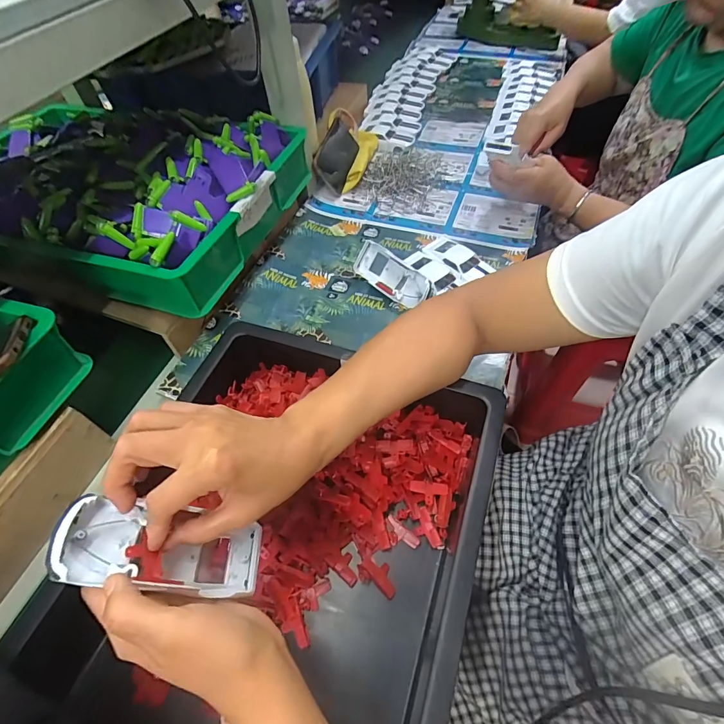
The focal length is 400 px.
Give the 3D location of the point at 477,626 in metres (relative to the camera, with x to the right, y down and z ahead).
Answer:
(0.129, 0.295, 0.445)

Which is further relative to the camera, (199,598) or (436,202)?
(436,202)

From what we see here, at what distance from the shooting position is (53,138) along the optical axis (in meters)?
0.673

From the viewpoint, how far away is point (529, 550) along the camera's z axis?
1.525 ft

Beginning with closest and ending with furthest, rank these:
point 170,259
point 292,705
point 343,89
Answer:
point 292,705 < point 170,259 < point 343,89

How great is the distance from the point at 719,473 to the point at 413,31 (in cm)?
146.2

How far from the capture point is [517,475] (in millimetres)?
504

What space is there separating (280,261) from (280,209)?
7.9 cm

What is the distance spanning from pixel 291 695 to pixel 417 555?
0.186 meters

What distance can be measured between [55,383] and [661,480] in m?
0.522

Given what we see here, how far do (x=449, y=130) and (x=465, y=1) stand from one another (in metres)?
0.683

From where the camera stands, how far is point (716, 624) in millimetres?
195

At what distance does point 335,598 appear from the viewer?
0.372 metres

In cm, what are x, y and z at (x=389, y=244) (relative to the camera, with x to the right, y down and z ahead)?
(4.8, -20.0, 68.0)

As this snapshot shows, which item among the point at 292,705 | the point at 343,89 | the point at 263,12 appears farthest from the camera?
the point at 343,89

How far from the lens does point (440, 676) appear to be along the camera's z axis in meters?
0.268

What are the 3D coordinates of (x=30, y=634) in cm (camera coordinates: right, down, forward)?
(-24.0, 19.7, 28.9)

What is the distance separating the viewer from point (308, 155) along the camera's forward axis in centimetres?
68.3

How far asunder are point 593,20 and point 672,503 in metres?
1.331

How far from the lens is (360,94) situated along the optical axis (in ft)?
3.018

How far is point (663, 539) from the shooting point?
208mm

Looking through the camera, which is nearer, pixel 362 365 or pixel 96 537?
pixel 96 537

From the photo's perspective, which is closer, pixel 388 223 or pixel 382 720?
pixel 382 720
